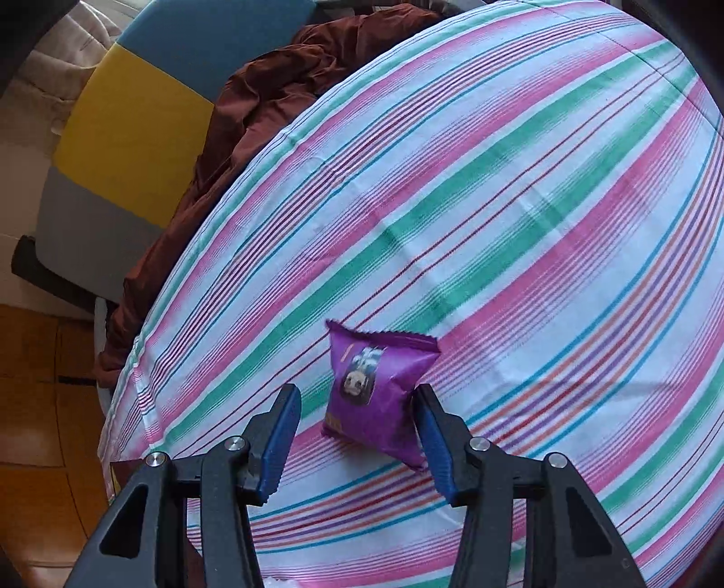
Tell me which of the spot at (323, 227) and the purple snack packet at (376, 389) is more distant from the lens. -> the spot at (323, 227)
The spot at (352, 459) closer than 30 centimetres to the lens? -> Yes.
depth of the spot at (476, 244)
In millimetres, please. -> It's about 122 millimetres away.
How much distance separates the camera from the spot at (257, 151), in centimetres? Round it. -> Looks like 23 centimetres.
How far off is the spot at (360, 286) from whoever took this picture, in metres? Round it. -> Maybe 0.15 metres.
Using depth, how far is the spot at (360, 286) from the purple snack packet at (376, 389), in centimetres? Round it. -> About 6 centimetres, straight-line.
